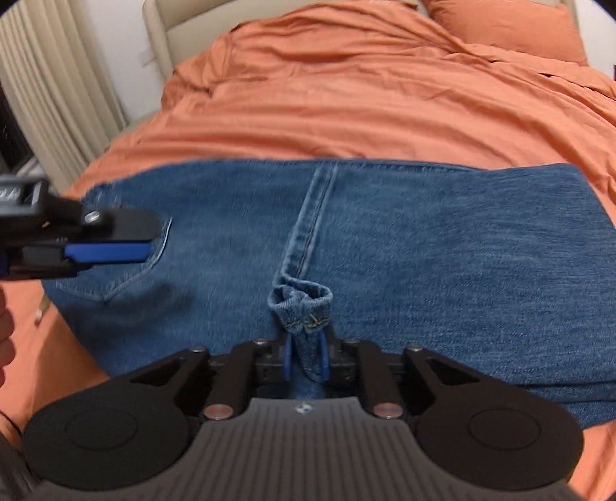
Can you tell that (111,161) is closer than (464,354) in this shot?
No

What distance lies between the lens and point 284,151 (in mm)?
331

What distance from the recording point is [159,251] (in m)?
0.238

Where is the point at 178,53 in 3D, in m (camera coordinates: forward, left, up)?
(0.947, 0.563, 0.917)

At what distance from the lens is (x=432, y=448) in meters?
0.042

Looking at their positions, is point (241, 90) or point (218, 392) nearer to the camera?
point (218, 392)

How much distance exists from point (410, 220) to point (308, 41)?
69.5 cm

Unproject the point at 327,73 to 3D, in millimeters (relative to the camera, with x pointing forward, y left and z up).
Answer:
(556, -53, 424)

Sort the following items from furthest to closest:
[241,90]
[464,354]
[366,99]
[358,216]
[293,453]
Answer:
[241,90] > [366,99] > [358,216] > [464,354] > [293,453]

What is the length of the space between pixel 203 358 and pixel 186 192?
23.1 centimetres

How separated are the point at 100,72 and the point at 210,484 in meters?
1.841

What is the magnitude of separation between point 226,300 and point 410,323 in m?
0.111

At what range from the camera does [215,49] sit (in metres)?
0.734

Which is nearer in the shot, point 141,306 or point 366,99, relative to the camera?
point 141,306

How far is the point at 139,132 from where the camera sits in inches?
25.85

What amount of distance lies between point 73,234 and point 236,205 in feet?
0.503

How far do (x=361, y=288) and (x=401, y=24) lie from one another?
769mm

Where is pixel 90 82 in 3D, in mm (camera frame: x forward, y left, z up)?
(984, 1139, 940)

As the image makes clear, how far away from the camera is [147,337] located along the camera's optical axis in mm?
162

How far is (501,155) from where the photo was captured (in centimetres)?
23.7

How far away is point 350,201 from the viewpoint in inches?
8.79

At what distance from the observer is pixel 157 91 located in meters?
1.224

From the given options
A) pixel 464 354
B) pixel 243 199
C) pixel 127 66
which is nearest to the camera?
pixel 464 354
